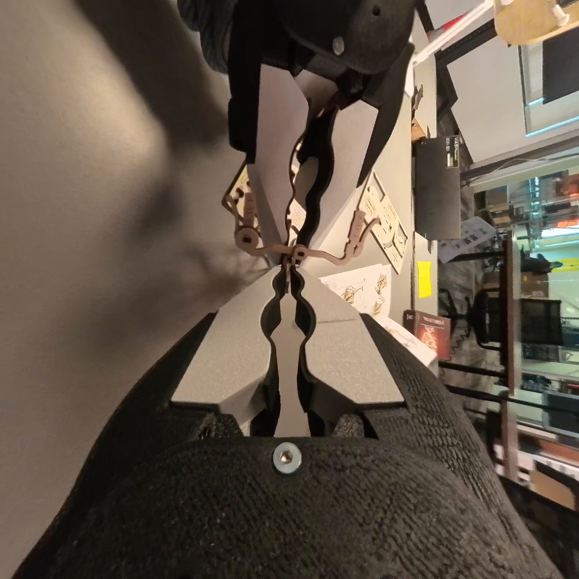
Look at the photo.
<question>For this image, determine the depth of the yellow note near (x=424, y=279). No need to be exact.</question>
<answer>Roughly 54 centimetres from the viewpoint.</answer>
<question>Does point (x=46, y=94) sit beyond the 5 centimetres mark from the camera? Write 1 for yes and 0 for no.</question>
<answer>1</answer>
<question>Point (x=407, y=400) further away than point (x=48, y=265)? Write 1 for yes and 0 for no.</question>
<answer>0</answer>
<question>From this vantage point, how far off is point (x=324, y=106)? No need to be exact.</question>
<answer>Roughly 14 centimetres from the viewpoint.</answer>
